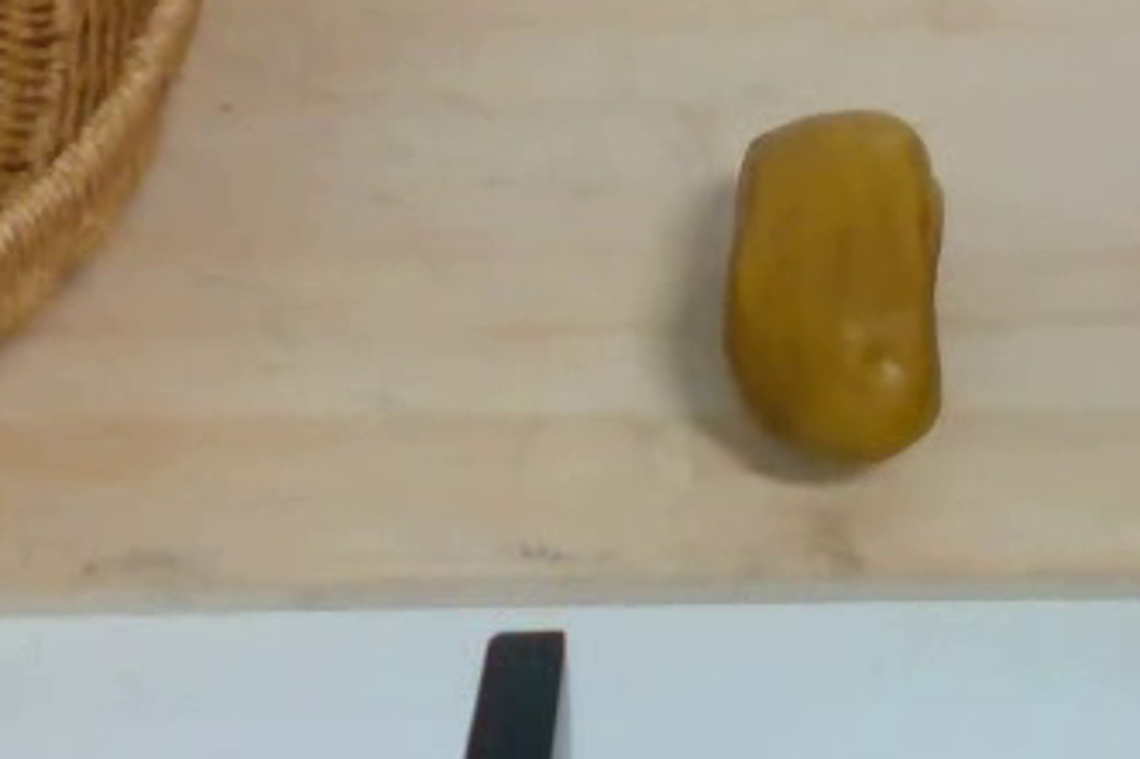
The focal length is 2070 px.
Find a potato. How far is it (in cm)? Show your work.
Pixel: (832, 286)
Edge pixels: (830, 465), (837, 115)
Size in pixels = sqrt((837 - 830)^2 + (465 - 115)^2) = 350 px
Real size: about 9.0 cm
Depth = focal length * real size / size in pixels = 2070 * 9.0 / 350 = 53.2 cm
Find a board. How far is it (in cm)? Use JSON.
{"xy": [612, 36], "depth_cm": 58.6}
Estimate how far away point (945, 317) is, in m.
0.550
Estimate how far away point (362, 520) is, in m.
0.513
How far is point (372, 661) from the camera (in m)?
0.506
